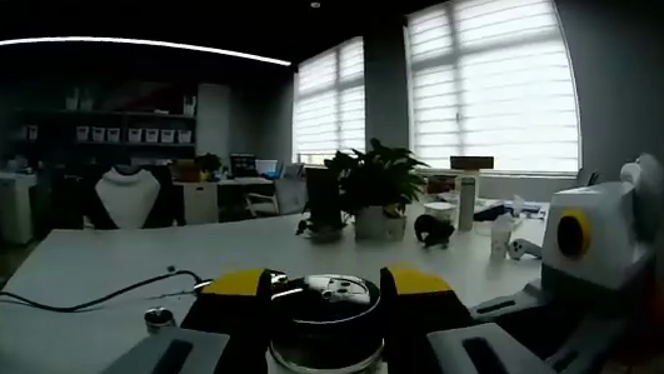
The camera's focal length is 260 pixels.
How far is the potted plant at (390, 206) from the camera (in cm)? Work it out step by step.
True size ≈ 33.9 cm
Endpoints: (370, 150), (402, 237)
Size in pixels = √((402 − 370)² + (237 − 150)²) = 93 px
Depth = focal length × true size / size in pixels = 260 × 33.9 / 93 = 94.8 cm
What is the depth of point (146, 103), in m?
4.074
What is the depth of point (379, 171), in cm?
90.4
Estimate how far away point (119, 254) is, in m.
0.554
